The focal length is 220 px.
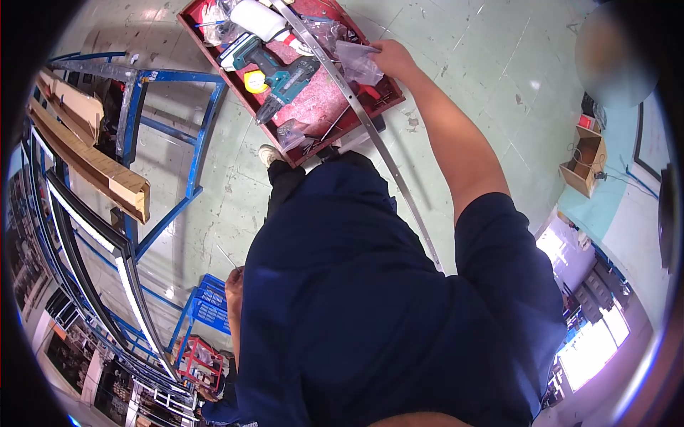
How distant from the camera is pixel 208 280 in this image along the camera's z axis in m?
1.648

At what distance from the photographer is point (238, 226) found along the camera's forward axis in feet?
4.948

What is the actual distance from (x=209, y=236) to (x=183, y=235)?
0.271 m

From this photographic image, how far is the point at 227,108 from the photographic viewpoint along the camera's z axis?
1.067 meters

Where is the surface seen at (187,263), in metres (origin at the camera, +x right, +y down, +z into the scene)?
(-1.430, 0.420, 1.643)

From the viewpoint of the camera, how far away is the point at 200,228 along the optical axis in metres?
1.464

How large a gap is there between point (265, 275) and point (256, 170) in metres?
1.169

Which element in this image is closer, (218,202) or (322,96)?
(322,96)

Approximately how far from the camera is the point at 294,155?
0.580 metres

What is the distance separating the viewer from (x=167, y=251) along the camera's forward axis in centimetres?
158.5

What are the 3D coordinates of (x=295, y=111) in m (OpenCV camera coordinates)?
(-0.126, -0.298, 0.549)

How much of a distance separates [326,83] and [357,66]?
0.114 m

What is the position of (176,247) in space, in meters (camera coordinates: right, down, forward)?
(-1.482, 0.267, 1.559)

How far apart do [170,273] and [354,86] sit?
2.371 m

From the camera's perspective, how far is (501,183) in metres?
0.239

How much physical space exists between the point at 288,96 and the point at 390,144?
3.019ft

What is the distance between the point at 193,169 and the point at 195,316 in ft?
5.079

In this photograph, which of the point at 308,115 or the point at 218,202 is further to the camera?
the point at 218,202

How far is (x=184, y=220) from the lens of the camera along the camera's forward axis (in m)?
1.405

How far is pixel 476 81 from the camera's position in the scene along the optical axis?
3.424ft
